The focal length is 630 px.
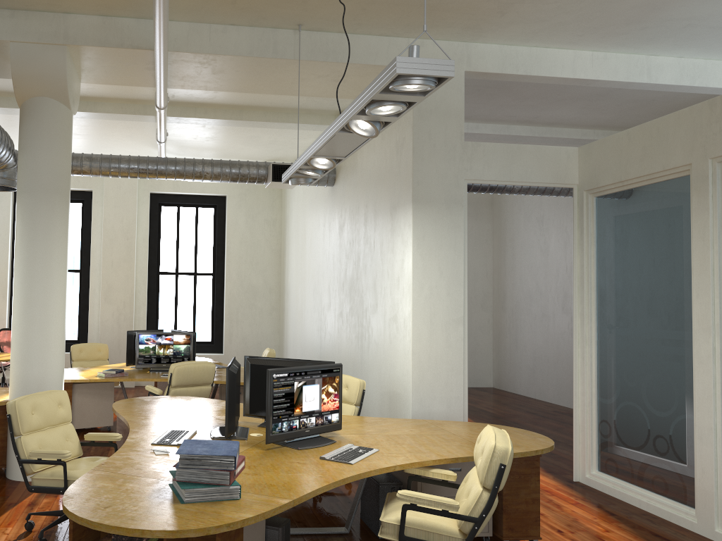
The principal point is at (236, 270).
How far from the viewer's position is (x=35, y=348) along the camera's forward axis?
19.7ft

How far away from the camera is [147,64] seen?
6.35 metres

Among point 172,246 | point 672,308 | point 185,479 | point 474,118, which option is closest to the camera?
point 185,479

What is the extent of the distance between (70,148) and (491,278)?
1035cm

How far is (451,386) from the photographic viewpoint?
243 inches

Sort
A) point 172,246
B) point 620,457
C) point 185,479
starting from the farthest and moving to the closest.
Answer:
point 172,246
point 620,457
point 185,479

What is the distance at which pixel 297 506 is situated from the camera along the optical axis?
5379 millimetres

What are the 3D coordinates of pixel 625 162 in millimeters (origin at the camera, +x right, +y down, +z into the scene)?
(3605, -1003, 5795)

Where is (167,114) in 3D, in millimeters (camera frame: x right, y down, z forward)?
(-951, -2165, 8667)

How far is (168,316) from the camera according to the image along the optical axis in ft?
66.7

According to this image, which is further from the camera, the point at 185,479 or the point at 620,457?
the point at 620,457

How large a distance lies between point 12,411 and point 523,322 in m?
10.7

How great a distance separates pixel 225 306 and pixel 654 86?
8.24 meters

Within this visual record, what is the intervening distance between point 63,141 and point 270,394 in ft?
11.4

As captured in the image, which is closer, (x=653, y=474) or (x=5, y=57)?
(x=653, y=474)

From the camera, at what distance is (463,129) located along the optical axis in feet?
20.7

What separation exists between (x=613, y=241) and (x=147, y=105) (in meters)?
5.87

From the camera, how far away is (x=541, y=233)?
11879 millimetres

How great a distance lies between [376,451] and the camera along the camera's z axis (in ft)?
14.1

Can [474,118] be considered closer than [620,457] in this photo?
No

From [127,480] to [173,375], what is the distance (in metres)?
3.81

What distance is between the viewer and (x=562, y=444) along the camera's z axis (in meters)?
7.99

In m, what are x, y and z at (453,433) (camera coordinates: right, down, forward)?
(1.72, 1.29, 4.95)
